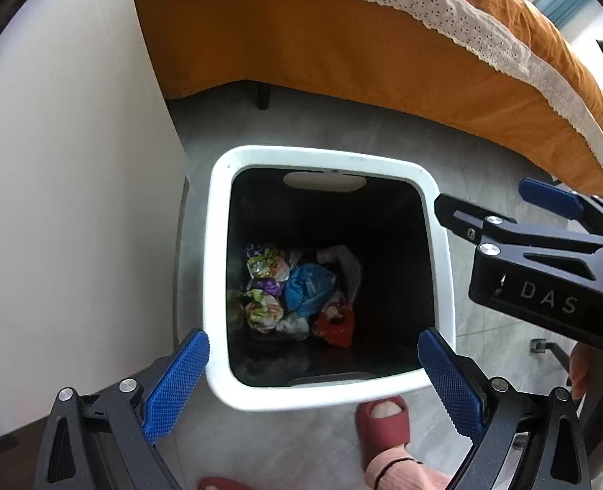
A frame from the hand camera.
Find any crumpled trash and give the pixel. (298, 294)
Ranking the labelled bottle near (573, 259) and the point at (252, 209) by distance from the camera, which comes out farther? not found
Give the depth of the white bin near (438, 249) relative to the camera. 202mm
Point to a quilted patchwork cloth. can't see any quilted patchwork cloth
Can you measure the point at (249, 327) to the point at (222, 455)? 280mm
